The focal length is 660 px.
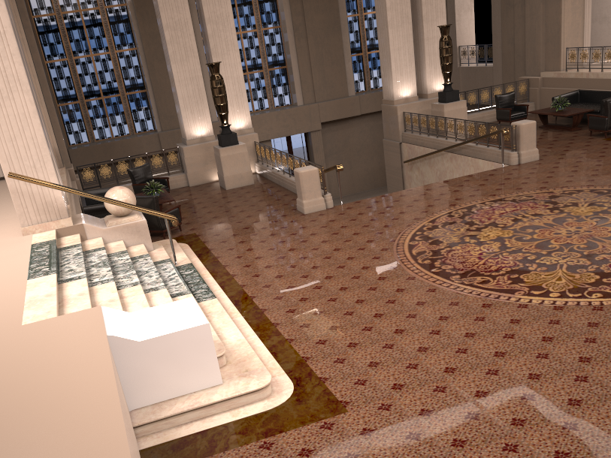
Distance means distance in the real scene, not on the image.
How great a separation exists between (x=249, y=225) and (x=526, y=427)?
8.08 m

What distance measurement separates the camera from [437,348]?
267 inches

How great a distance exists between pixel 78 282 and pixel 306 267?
10.9 feet

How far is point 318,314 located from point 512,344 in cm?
242

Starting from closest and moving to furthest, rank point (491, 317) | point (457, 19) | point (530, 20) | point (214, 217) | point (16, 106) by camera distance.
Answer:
point (491, 317)
point (16, 106)
point (214, 217)
point (530, 20)
point (457, 19)

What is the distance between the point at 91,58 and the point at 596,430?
21.3 meters

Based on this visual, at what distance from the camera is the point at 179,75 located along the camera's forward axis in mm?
16714

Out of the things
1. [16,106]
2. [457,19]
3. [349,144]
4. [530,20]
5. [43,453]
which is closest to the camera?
[43,453]

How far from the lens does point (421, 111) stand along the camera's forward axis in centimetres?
1875

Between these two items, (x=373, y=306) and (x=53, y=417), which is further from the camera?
(x=373, y=306)

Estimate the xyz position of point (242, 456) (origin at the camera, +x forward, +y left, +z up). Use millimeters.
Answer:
(5391, 536, -1916)

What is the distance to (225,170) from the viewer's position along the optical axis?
15.9m

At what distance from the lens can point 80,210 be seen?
12.7m

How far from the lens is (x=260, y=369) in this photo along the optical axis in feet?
21.5

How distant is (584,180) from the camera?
12.2m

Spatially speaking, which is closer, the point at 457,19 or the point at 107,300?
the point at 107,300

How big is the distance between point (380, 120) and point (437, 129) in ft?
31.3

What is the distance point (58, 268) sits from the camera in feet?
28.4

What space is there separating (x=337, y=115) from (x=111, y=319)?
1960 centimetres

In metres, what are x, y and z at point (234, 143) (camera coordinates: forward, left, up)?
(16.00, 1.67, 1.97)

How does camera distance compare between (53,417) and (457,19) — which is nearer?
(53,417)

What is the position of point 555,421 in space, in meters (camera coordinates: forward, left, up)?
(5.25, -2.05, -1.57)

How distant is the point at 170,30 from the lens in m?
16.4
